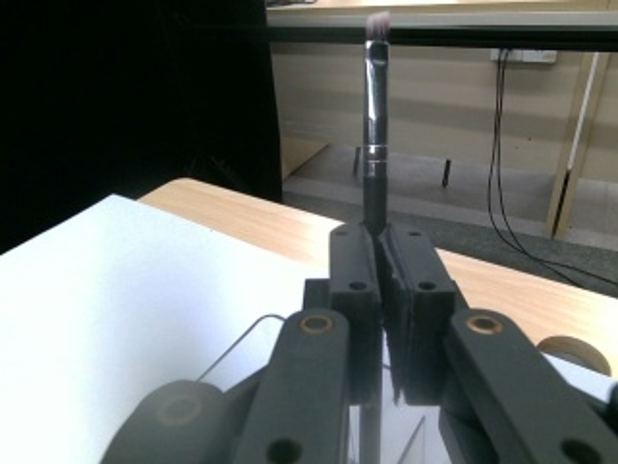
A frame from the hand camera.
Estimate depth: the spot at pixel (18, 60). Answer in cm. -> approximately 81.3 centimeters
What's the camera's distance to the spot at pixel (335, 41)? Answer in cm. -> approximately 101.7 centimeters
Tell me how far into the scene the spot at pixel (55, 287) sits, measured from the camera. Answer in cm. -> approximately 41.4 centimeters
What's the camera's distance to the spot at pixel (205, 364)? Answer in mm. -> approximately 313 millimeters
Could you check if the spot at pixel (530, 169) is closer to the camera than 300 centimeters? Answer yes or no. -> yes
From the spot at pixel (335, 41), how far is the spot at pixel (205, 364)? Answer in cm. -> approximately 91.2 centimeters
